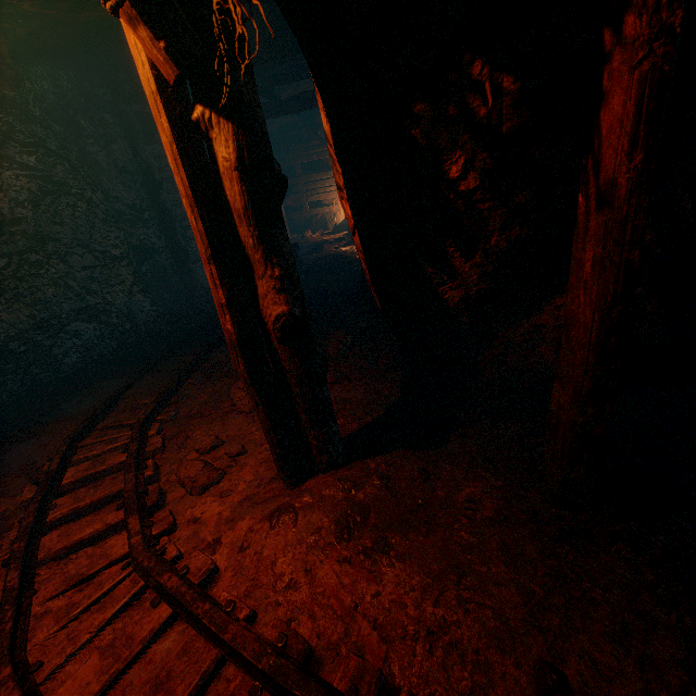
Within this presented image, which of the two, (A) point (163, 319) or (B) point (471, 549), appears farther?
(A) point (163, 319)

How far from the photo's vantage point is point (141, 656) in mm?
1872

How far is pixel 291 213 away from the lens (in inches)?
597

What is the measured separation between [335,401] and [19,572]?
104 inches

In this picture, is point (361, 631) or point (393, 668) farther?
point (361, 631)

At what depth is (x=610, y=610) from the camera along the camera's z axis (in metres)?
1.62

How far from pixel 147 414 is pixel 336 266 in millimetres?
6293

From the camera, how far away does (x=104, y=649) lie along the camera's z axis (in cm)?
187

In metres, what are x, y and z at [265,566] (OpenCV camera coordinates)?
(-0.53, 1.40, 2.23)

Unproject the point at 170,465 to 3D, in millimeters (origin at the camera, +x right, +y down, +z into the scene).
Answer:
(-1687, 1120, 3303)

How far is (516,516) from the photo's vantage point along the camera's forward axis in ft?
7.30

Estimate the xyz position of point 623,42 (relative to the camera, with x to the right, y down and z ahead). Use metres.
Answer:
(0.94, -1.04, 1.19)

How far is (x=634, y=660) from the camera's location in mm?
1457

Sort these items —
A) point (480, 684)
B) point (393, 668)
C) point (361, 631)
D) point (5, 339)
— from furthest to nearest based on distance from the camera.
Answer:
point (5, 339) > point (361, 631) > point (393, 668) > point (480, 684)

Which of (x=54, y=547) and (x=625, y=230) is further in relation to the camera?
(x=54, y=547)

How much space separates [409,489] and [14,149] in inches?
273

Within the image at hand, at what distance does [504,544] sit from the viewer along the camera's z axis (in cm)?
205

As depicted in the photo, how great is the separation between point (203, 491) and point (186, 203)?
2.27 meters

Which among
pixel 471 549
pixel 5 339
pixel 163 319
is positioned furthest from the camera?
pixel 163 319

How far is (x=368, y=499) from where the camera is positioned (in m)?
2.52

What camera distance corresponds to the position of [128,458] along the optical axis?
3.15 meters

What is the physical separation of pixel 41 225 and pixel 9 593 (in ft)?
17.6

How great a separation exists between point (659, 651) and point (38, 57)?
881 centimetres
